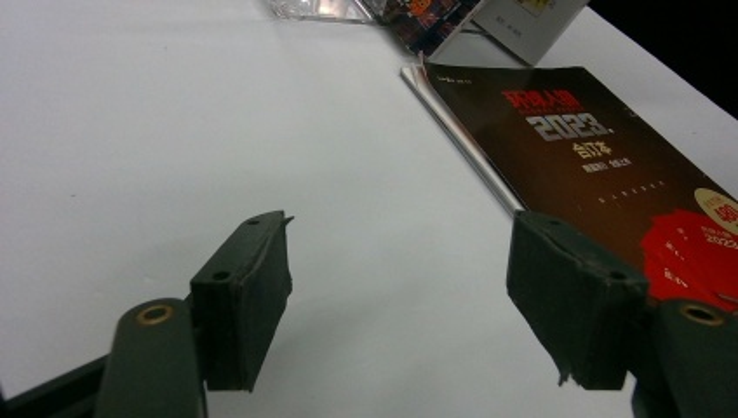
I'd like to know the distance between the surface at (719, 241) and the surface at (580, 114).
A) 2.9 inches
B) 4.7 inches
B

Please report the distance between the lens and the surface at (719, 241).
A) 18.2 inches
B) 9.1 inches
B

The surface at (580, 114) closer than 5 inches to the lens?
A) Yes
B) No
B

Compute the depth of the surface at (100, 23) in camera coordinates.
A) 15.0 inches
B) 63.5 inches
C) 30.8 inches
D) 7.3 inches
D

